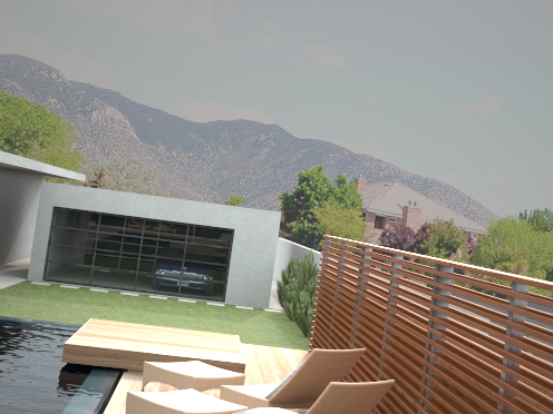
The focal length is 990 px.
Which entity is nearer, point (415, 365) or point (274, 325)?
point (415, 365)

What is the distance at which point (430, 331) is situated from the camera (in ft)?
24.3

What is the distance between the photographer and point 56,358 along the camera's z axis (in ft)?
37.6

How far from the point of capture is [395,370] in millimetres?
8697

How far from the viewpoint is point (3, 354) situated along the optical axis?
1131 centimetres

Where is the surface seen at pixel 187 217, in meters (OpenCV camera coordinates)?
(-2.52, 0.29, 28.36)

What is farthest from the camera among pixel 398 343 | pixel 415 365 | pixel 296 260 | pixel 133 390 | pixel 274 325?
pixel 296 260

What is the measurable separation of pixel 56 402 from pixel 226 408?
5.87ft

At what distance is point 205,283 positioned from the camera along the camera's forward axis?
93.7 feet

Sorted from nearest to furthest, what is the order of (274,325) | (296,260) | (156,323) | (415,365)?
1. (415,365)
2. (156,323)
3. (274,325)
4. (296,260)

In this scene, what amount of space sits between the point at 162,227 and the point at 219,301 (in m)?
2.66

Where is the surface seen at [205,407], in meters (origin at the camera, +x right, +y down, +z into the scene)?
(-0.58, 1.65, 8.29)

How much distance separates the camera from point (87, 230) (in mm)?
28275

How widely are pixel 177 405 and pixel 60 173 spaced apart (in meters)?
24.0

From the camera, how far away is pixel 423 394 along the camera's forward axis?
24.7 ft

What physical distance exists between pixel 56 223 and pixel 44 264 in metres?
1.19

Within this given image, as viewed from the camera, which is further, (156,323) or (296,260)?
(296,260)

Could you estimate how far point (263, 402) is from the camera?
889 centimetres

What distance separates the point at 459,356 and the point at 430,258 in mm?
1273

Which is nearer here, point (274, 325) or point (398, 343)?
point (398, 343)

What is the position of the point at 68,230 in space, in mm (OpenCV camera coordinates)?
(-5858, 657, 28267)

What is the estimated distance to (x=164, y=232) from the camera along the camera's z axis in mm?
28469

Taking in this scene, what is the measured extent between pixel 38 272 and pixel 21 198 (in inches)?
248
